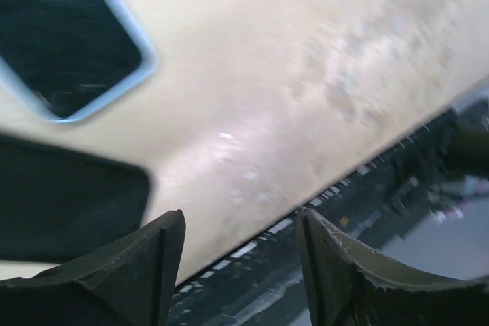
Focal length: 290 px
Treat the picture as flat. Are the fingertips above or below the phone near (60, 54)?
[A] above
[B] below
[B]
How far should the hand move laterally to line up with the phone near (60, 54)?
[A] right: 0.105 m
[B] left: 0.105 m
[B]
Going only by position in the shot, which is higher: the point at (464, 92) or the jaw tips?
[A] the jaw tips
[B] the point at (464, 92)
[B]
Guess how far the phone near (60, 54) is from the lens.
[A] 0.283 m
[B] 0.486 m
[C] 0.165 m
[C]
